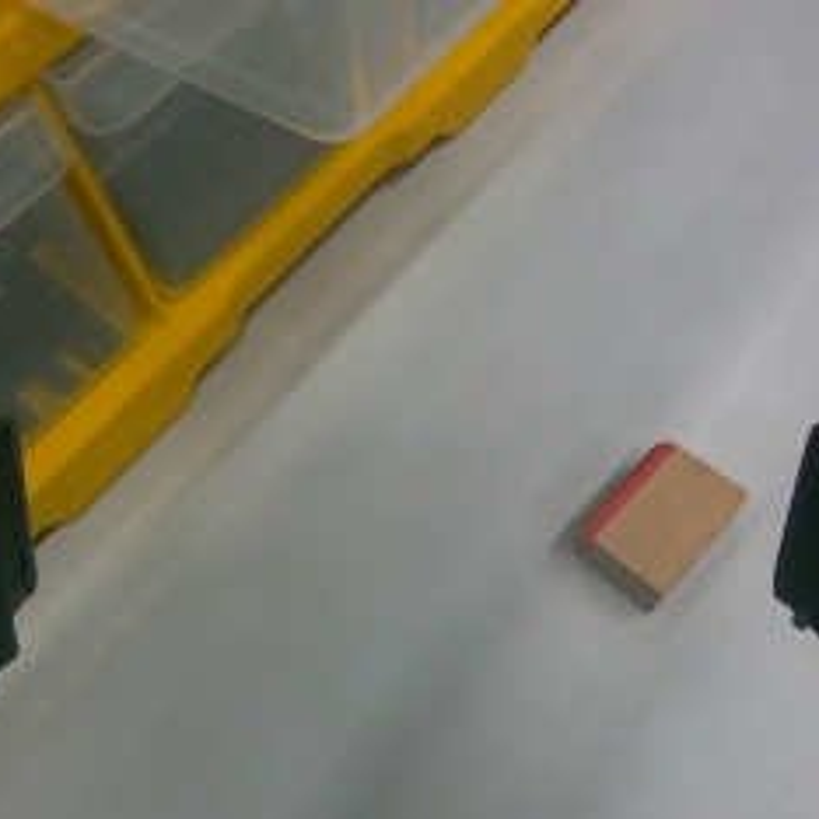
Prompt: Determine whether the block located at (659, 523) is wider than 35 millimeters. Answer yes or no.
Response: no

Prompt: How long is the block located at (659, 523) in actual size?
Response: Looks like 37 millimeters.

